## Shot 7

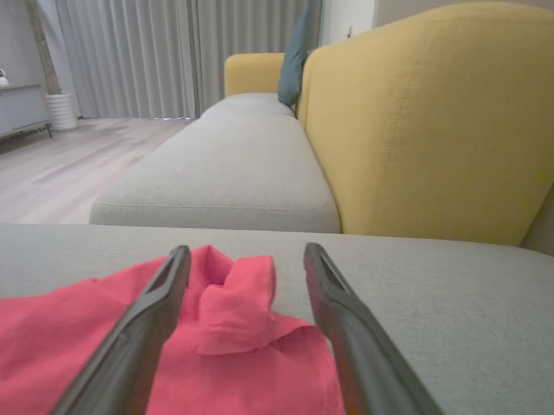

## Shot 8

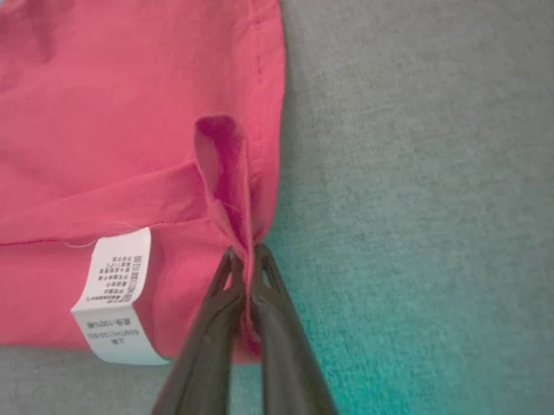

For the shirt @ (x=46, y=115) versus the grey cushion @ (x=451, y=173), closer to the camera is the grey cushion.
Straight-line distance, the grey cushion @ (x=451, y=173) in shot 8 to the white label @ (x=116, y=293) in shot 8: 5.3 inches.
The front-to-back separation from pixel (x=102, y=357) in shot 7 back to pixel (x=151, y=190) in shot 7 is 21.6 inches.
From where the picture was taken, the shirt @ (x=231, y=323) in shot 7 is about 6.8 inches away.
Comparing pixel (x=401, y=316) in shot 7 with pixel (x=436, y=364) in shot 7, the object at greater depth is pixel (x=401, y=316) in shot 7.
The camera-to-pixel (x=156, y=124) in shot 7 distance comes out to 128.6 inches.
